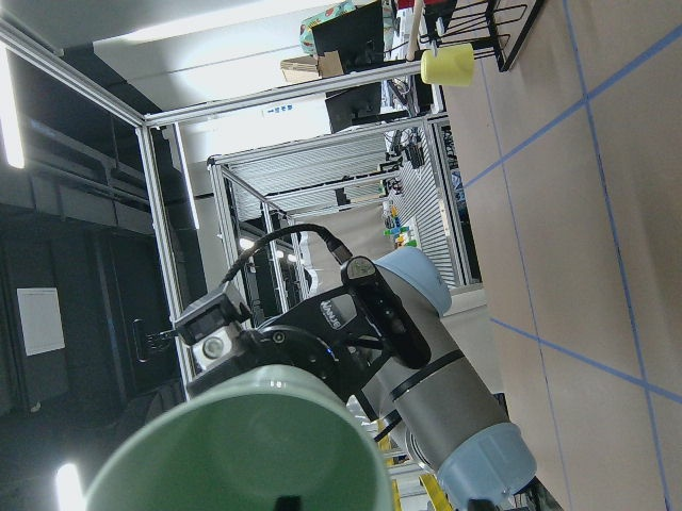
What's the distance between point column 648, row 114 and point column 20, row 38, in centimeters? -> 120.7cm
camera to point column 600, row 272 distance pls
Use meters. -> 0.731m
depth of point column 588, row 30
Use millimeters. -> 629mm
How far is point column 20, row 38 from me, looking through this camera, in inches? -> 42.0in
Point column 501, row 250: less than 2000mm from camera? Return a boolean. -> True
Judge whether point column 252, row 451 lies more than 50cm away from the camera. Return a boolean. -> False
